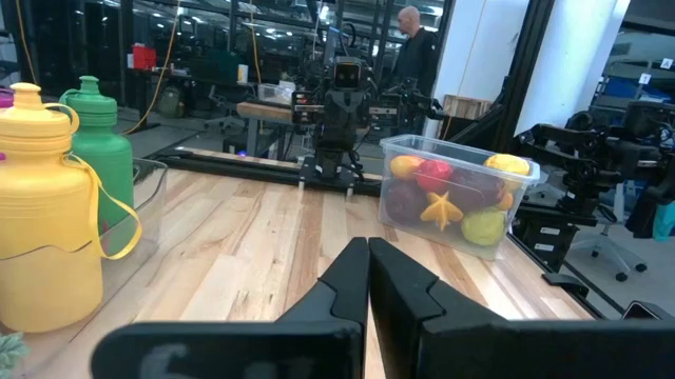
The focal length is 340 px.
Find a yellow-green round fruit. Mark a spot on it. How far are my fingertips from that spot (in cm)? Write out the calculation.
Where the fingertips would meet: pixel (371, 252), depth ~ 11.0 cm
Yellow-green round fruit: pixel (483, 222), depth ~ 54.9 cm
Forward = object depth - fingertip depth = 54.9 - 11.0 = 43.9 cm
Right of the fingertips ~ 22.1 cm
Down from the fingertips ~ 2.9 cm
Straight-line distance = sqrt(forward**2 + right**2 + down**2) = sqrt(43.9**2 + 22.1**2 + 2.9**2) = 49.2 cm
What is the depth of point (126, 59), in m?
4.24
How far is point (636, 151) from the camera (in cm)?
69.6
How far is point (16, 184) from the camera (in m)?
0.25
